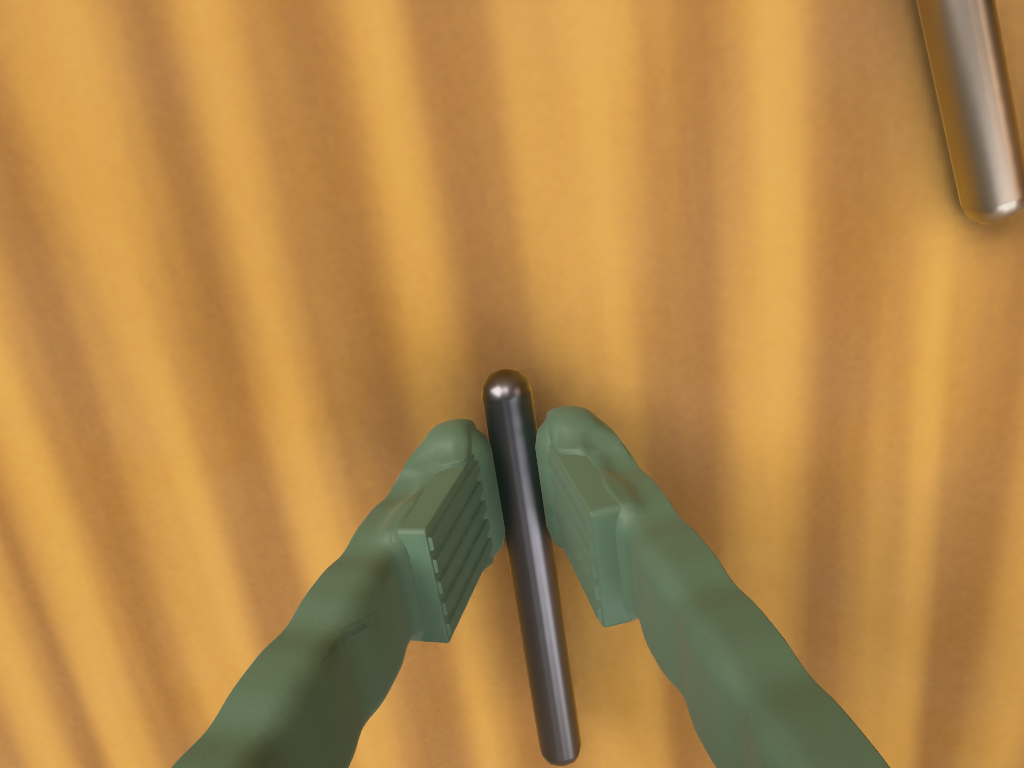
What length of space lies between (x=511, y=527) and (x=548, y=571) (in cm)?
1.5

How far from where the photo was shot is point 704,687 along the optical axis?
0.103 metres

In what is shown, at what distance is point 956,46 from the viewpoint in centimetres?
14.5

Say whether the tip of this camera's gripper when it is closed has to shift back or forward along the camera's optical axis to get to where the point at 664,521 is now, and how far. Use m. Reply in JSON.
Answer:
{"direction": "back", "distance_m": 0.045}

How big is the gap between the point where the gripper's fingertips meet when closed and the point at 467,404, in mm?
24

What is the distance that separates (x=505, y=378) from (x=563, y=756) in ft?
0.338

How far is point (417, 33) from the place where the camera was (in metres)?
0.157

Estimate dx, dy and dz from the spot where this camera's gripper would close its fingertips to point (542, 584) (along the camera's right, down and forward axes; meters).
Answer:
(0.005, 0.025, 0.002)

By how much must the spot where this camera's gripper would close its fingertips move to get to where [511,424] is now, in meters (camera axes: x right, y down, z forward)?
(-0.002, -0.013, -0.013)

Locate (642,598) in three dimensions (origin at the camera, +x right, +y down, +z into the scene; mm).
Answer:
(22, 35, 126)

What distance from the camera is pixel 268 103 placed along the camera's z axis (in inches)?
6.40

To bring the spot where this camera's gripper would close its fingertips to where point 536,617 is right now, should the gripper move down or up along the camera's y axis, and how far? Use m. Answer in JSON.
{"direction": "down", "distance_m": 0.034}

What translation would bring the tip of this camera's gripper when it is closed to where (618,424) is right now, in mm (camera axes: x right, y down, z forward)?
(24, -11, 12)

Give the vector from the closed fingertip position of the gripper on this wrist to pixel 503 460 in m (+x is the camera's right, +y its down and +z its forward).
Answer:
(-0.004, -0.005, -0.009)

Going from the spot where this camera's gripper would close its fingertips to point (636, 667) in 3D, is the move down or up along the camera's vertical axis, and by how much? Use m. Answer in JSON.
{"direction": "down", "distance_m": 0.059}

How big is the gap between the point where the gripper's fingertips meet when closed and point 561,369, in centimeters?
2.8

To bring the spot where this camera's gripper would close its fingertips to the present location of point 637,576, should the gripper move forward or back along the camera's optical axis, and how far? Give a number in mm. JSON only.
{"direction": "back", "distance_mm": 48}

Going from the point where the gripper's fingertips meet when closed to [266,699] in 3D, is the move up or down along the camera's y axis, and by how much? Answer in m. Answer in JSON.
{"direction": "down", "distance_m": 0.021}

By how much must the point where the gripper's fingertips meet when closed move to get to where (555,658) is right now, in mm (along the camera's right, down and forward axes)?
(9, 45, 9)
